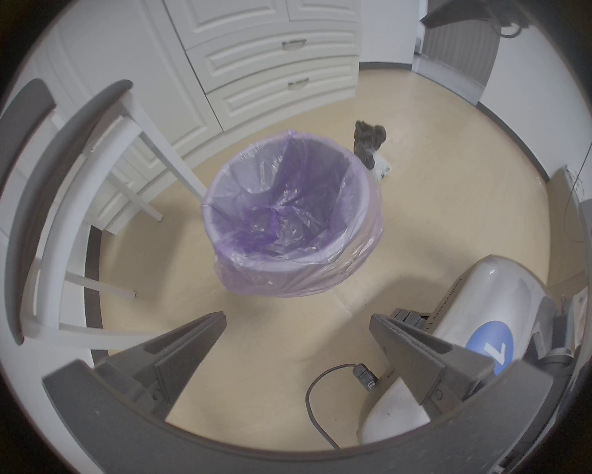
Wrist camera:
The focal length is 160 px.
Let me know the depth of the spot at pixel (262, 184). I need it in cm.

The spot at pixel (262, 184) lies at roughly 26.1 centimeters from the camera.

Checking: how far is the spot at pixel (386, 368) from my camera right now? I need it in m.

The distance from the camera to the spot at pixel (386, 368) is 0.280 meters.

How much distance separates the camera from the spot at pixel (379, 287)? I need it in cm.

From the lens, the spot at pixel (379, 287) is about 35.7 centimeters away.

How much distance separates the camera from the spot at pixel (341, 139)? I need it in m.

Measured from the camera, the spot at pixel (341, 139) is 0.577 meters away.

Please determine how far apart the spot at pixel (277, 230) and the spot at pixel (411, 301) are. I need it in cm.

The Euclidean distance from the spot at pixel (277, 230) to the spot at pixel (411, 301) measures 37.0 centimeters.

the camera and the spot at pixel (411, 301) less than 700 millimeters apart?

yep

